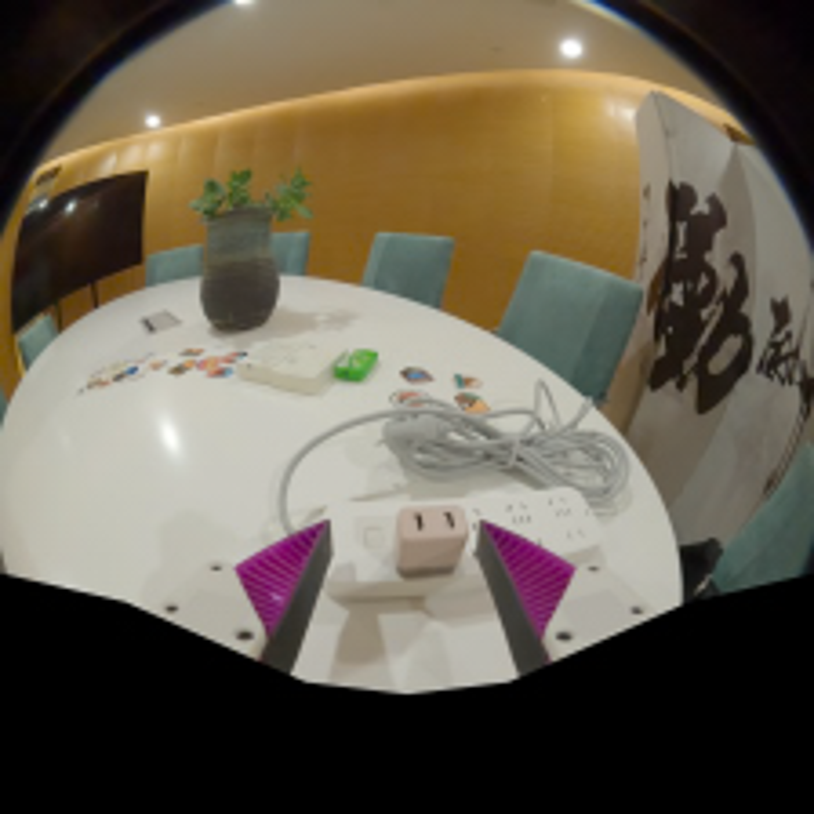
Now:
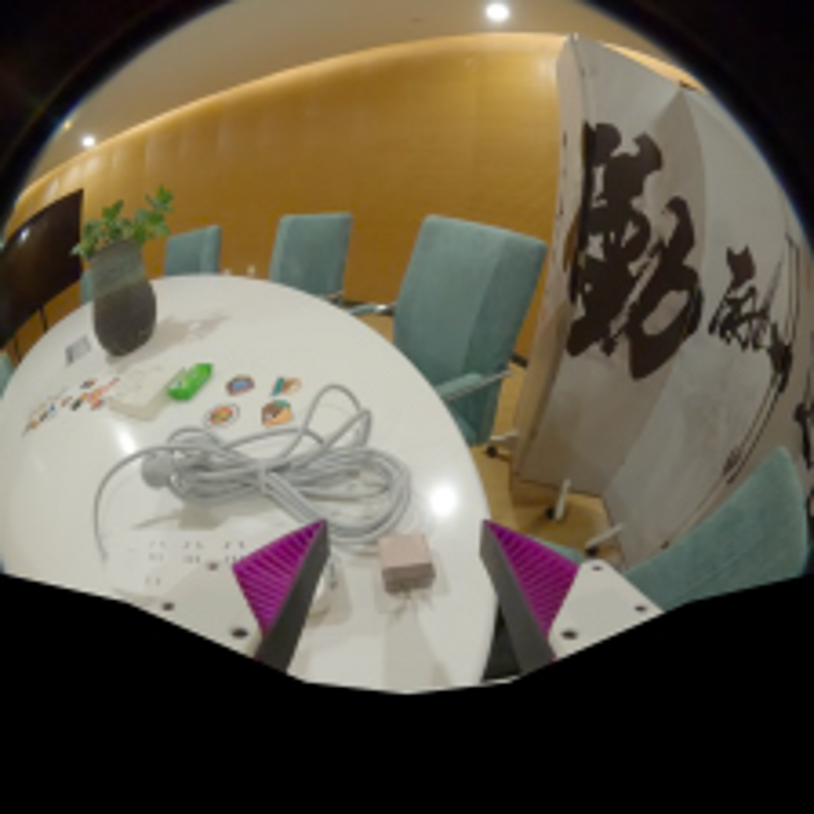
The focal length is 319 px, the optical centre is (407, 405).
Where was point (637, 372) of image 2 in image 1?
[701, 407]
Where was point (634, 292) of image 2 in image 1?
[703, 335]
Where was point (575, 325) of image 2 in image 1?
[657, 362]
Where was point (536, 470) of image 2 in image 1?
hidden
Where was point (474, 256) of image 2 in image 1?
[581, 292]
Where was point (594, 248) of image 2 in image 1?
[676, 295]
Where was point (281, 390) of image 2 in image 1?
[464, 385]
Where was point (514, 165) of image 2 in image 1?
[587, 207]
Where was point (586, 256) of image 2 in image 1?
[670, 301]
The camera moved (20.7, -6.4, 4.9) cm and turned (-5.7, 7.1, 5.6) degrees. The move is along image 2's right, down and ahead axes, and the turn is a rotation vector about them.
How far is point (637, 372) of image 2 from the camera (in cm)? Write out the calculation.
Same point in image 1: (701, 407)
Lens distortion: too large to triangulate
Depth by eye: about 82.1 cm
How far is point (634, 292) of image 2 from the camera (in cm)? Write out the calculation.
Same point in image 1: (703, 335)
Lens distortion: too large to triangulate
Depth by eye: about 69.0 cm
